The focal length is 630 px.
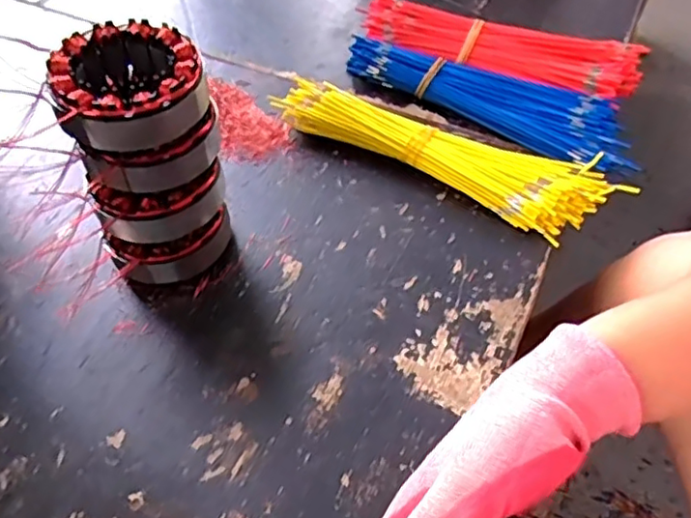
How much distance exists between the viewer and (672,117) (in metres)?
1.35

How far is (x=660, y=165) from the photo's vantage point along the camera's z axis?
125.4 centimetres

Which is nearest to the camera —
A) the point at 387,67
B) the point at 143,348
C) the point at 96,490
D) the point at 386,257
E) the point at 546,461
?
the point at 546,461

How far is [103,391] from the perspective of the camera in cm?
39.5

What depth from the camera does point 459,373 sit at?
392 mm

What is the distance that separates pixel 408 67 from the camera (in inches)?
22.05

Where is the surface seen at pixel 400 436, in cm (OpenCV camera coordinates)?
(3.2, 10.4, 36.7)

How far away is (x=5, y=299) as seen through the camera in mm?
443

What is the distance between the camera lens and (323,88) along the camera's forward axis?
540 millimetres

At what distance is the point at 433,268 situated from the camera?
44.9 cm

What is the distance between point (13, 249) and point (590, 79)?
491 mm

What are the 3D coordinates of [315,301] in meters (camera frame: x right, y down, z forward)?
(-0.021, 0.029, 0.433)

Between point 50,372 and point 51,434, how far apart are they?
4.5 cm

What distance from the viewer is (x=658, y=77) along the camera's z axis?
141.0 centimetres

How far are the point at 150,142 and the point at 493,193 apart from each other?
0.25 meters

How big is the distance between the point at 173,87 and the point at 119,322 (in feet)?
0.56

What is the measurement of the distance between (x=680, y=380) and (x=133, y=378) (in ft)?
1.02

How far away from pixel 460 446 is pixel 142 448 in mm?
208

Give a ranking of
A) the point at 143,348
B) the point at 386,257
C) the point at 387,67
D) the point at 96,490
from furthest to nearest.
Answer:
the point at 387,67, the point at 386,257, the point at 143,348, the point at 96,490

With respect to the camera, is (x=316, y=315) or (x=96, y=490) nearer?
(x=96, y=490)

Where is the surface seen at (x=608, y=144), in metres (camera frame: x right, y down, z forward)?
(0.213, -0.093, 0.506)

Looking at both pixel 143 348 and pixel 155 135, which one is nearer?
pixel 155 135
